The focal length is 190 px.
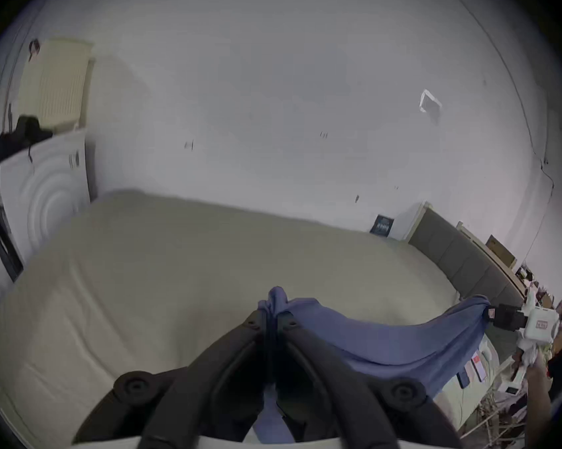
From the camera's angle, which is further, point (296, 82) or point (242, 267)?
point (296, 82)

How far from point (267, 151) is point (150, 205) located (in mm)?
628

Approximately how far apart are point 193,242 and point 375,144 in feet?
3.462

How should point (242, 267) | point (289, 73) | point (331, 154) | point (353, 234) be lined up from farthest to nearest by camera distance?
point (353, 234), point (331, 154), point (289, 73), point (242, 267)

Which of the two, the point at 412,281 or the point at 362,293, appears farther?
the point at 412,281

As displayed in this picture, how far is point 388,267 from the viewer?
0.842 m

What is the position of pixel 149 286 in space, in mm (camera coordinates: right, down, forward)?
(-348, 161, 398)

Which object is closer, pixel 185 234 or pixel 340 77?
pixel 185 234

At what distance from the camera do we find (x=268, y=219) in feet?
3.113

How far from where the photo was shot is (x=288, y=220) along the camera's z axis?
100.7 centimetres

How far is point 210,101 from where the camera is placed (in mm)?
728

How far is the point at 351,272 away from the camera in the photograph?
719 mm

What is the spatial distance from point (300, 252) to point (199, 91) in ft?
2.881

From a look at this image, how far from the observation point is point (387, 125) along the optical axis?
0.891 m

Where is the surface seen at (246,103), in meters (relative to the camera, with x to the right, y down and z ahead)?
(-0.155, -0.576, 0.763)

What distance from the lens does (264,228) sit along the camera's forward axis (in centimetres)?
84.8

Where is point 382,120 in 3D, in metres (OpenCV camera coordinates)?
(0.577, -0.600, 0.872)

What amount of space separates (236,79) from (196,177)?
53.6cm

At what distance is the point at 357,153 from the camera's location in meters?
0.962

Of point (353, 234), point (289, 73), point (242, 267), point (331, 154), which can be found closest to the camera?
point (242, 267)

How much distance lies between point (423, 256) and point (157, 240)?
149.5 centimetres

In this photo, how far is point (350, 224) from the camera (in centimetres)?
119.3

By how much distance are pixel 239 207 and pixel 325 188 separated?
489mm
